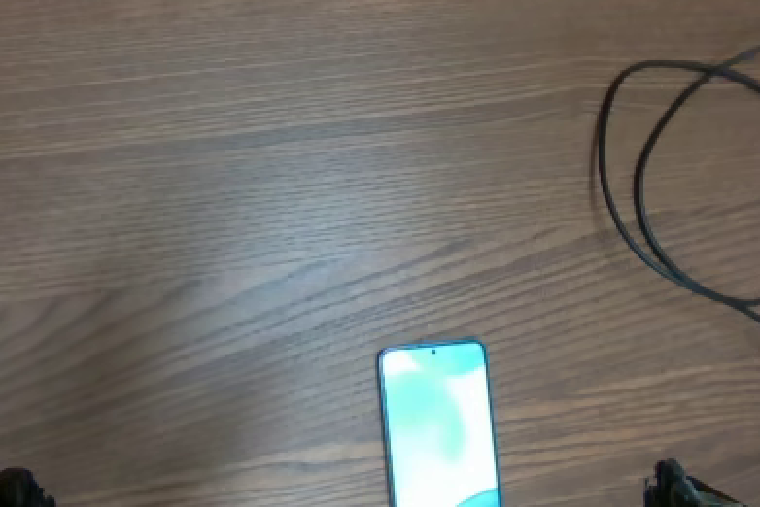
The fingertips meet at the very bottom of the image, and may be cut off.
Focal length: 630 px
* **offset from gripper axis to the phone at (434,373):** right: 5.5 centimeters, down: 17.1 centimeters
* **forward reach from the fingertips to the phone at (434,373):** 28.2 centimeters
